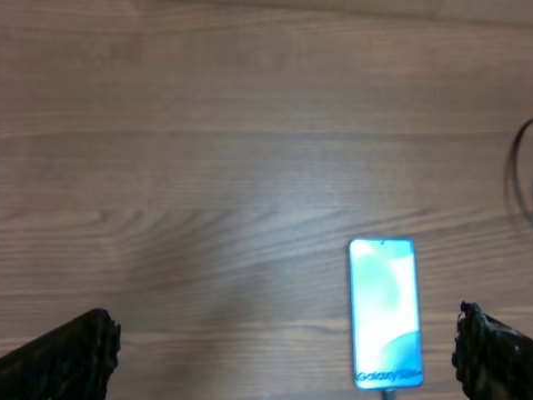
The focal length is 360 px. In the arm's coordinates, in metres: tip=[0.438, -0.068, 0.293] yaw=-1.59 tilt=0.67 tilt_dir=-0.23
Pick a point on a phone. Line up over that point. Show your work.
Phone: pixel (382, 257)
Where the gripper would land: (243, 286)
Error right in the picture ≈ 0.153 m
Error up in the picture ≈ 0.032 m
Picture right, in the arm's axes = (cos(yaw), sin(yaw)) = (cos(-1.59), sin(-1.59)) = (-0.019, -1.000)
Picture up, in the arm's axes = (-sin(yaw), cos(yaw)) = (1.000, -0.019)
Move = error right · picture right + error up · picture up = 0.153 · (-0.019, -1.000) + 0.032 · (1.000, -0.019) = (0.029, -0.154) m
Target = tip + move = (0.438, -0.068) + (0.029, -0.154) = (0.467, -0.222) m
Length of the move = √(0.029² + (-0.154)²) = 0.157 m
Already lined up (within 0.02 m)? 0.157 ≥ 0.02, so no
